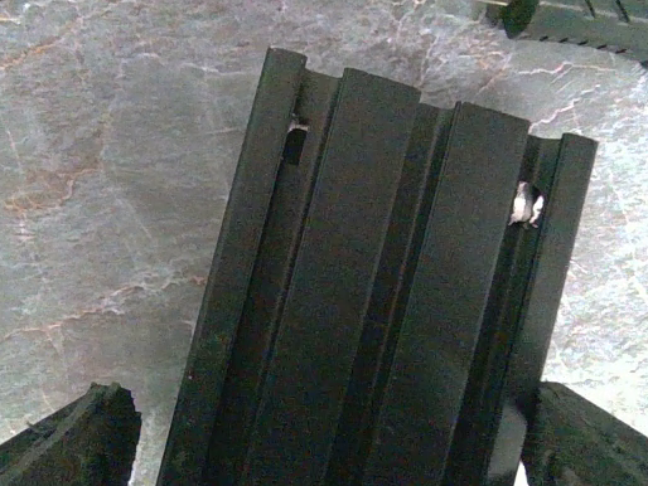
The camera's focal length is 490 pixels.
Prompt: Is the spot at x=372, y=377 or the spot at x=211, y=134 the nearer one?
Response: spot at x=372, y=377

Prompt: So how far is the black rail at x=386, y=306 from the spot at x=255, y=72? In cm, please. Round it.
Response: 5

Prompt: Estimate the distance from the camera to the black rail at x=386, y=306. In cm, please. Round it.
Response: 8

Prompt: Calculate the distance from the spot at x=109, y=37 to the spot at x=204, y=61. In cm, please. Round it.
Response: 2

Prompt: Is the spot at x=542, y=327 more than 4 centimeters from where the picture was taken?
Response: yep

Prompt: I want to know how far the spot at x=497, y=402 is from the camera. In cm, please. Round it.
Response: 8

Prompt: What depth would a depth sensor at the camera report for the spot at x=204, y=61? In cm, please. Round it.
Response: 10

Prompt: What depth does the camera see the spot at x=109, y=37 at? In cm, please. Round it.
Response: 10

